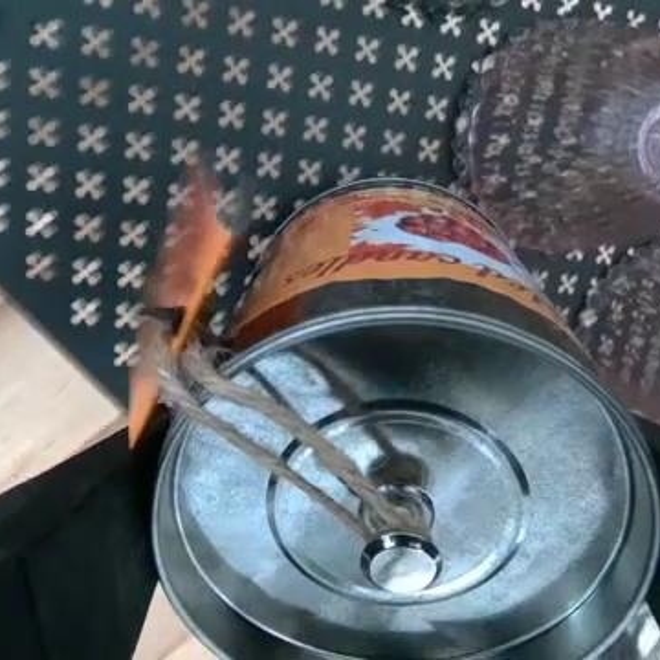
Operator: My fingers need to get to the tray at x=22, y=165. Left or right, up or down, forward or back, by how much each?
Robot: left: 8.9 cm, up: 4.5 cm, forward: 5.5 cm
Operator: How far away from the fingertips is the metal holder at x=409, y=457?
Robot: 2.4 cm
